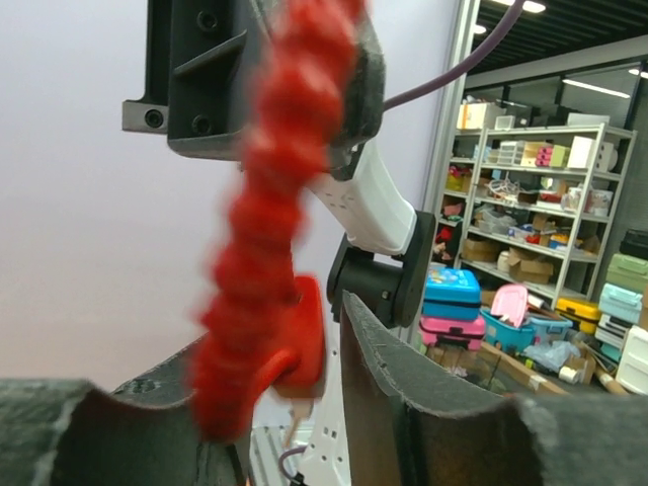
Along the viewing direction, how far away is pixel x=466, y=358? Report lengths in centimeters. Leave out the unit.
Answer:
283.5
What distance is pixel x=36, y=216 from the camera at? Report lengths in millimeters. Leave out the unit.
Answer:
622
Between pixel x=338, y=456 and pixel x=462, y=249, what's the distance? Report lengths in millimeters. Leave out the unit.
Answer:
4858
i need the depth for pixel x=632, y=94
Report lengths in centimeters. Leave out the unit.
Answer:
399.0
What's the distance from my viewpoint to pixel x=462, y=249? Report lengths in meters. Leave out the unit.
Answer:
5.077
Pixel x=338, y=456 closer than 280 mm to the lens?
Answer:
no
